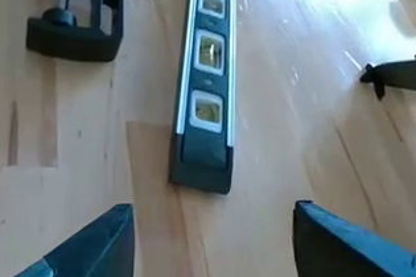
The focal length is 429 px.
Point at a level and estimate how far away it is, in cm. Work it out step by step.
Location: (202, 80)
Edges: (178, 75), (235, 80)
Size in the image = √((235 - 178)² + (80 - 75)²) = 57 px
True size ≈ 4.3 cm
Depth = focal length · true size / size in the image = 429 · 4.3 / 57 = 32.4 cm
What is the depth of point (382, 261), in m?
0.071
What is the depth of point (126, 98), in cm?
29.4
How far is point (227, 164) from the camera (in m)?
0.272
